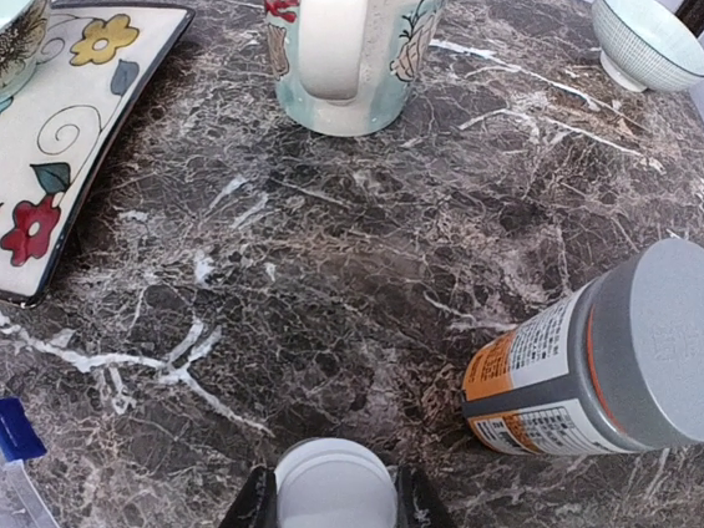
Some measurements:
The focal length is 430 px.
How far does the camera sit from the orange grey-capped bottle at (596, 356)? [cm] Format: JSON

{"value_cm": 8.8}

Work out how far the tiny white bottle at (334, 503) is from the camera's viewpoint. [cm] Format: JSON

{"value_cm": 8.4}

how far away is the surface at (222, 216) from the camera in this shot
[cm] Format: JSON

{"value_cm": 19.4}

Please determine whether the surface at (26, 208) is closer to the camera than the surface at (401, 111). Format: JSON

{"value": true}

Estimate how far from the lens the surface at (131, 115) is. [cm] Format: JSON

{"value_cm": 21.2}

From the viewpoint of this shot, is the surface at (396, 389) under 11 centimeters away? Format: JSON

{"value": false}

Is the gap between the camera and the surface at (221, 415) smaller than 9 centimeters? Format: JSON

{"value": false}

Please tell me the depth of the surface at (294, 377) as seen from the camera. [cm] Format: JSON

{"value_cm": 16.9}

